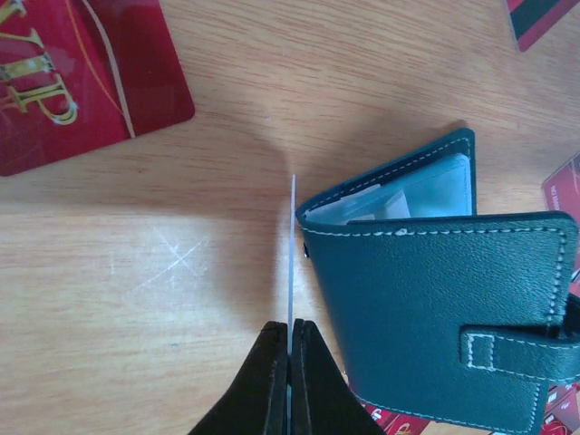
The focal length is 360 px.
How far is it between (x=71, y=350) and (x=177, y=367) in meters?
0.038

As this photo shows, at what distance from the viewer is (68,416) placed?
128 millimetres

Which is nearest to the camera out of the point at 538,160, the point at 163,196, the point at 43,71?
the point at 43,71

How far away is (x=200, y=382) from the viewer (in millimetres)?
145

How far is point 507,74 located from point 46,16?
15.1 centimetres

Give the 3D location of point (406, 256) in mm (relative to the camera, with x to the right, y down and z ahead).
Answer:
(36, 13, 108)

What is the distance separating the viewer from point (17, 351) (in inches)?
4.40

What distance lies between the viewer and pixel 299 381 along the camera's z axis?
0.216 feet

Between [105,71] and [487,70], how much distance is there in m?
0.129

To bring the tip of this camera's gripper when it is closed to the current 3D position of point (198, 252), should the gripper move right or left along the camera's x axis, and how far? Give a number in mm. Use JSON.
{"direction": "left", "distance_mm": 31}

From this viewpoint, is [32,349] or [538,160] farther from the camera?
[538,160]

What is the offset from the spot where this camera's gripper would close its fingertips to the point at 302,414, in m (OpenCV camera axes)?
(0.002, -0.002, -0.039)

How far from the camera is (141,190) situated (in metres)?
0.105

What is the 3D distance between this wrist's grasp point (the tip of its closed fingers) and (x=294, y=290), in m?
0.048

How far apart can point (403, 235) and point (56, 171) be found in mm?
99

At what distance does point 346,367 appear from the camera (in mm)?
152

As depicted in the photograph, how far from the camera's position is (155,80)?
0.094 m

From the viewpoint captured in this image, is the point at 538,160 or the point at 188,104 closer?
the point at 188,104

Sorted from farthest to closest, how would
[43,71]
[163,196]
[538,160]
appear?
[538,160] > [163,196] > [43,71]

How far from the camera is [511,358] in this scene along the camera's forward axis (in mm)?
114

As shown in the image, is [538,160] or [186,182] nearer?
[186,182]

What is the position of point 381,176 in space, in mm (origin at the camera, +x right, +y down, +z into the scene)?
(34, -14, 130)

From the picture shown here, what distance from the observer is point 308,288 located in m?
0.145

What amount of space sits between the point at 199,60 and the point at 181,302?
8.0 centimetres

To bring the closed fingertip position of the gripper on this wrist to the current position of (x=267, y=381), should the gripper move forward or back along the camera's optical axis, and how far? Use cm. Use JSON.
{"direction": "back", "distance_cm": 3.2}

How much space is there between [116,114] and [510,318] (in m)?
0.129

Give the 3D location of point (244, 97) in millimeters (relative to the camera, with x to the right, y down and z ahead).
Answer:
(-13, -35, 105)
